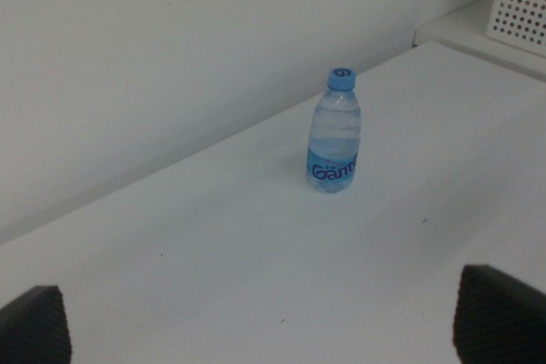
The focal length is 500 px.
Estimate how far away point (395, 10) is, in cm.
90.5
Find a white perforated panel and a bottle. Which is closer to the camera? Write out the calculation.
White perforated panel: pixel (542, 20), depth ≈ 88.3 cm
Bottle: pixel (334, 136), depth ≈ 59.5 cm
Comparison: 59.5 < 88.3
Closer: bottle
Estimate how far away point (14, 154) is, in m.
0.59
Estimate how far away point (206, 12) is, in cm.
65.1
